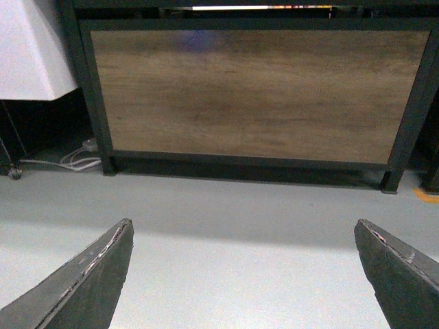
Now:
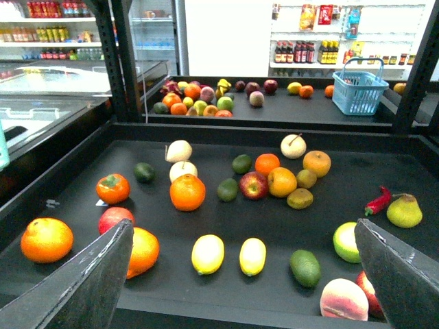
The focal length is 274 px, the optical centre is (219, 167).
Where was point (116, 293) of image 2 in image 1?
on the gripper
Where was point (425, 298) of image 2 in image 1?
on the gripper
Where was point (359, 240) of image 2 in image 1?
on the gripper
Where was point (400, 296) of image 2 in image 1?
on the gripper
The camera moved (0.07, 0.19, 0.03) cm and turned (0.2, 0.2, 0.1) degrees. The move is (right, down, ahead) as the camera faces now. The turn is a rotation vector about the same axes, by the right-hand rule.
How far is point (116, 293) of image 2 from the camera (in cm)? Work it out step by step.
Match in image 1: it moves with the camera, so can't triangulate
Depth by eye ≈ 8.9 cm
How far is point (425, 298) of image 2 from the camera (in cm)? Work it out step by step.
Match in image 1: it moves with the camera, so can't triangulate
Depth by eye ≈ 7.1 cm
